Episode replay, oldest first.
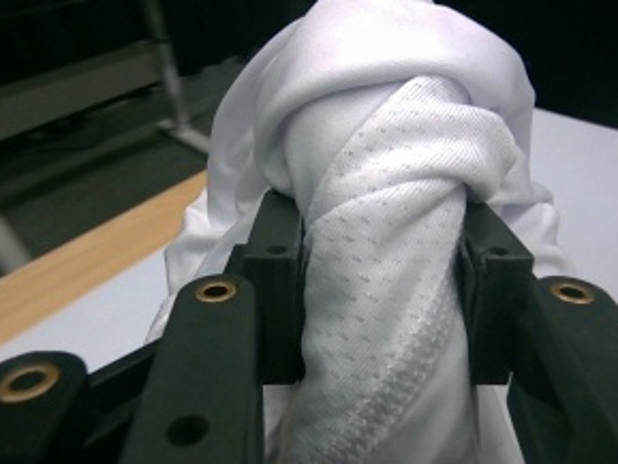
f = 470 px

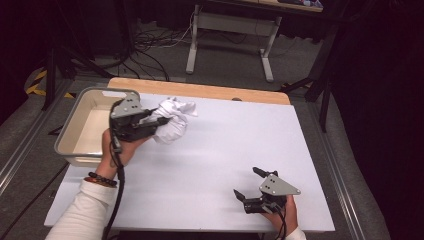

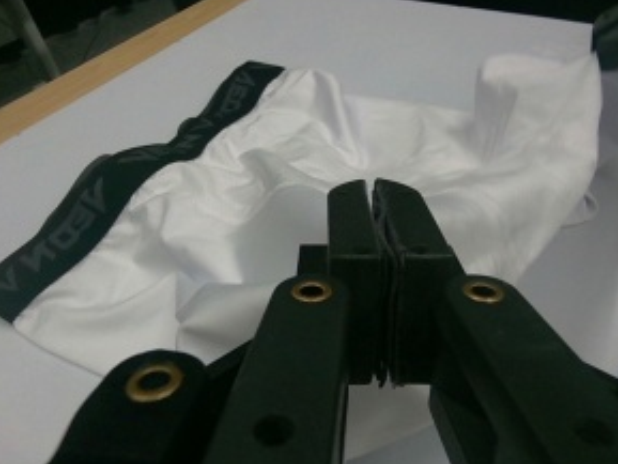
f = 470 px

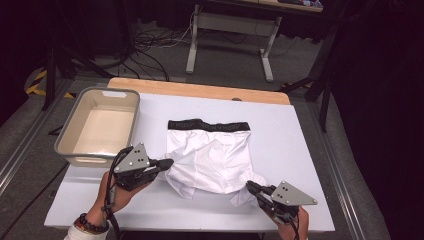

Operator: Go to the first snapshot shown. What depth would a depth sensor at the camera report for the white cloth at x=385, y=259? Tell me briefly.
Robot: Somewhere near 86 mm.
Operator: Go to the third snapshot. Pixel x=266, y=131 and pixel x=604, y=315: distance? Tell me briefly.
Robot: approx 251 mm
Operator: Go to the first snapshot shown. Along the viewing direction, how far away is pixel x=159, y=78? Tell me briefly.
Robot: Roughly 1837 mm from the viewpoint.
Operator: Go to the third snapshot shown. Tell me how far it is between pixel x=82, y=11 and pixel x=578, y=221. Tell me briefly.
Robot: approx 2366 mm
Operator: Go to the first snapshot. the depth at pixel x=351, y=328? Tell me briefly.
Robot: 85 mm from the camera.
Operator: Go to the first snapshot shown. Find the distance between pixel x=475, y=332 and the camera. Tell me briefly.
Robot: 84 mm from the camera.
